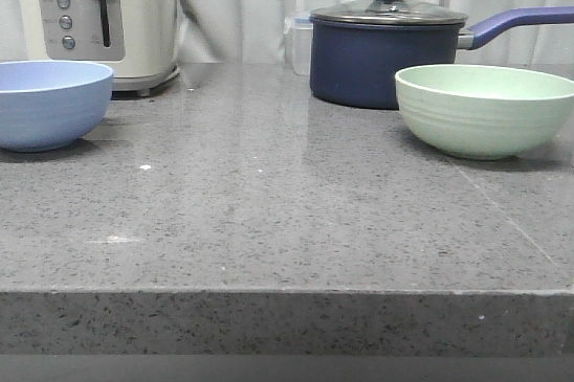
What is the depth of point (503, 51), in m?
0.84
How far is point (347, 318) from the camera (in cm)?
24.9
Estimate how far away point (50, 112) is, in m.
0.38
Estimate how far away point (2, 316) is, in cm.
25.0
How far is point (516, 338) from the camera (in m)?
0.25
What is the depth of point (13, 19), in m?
0.80
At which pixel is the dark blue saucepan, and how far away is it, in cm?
(359, 49), 52.8 cm
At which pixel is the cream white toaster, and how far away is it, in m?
(116, 13), 0.542 m
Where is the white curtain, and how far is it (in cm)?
(234, 8), 83.6 cm
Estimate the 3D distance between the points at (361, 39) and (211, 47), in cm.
40.7
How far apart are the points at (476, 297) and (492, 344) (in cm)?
3.0
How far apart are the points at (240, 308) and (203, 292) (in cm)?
1.9
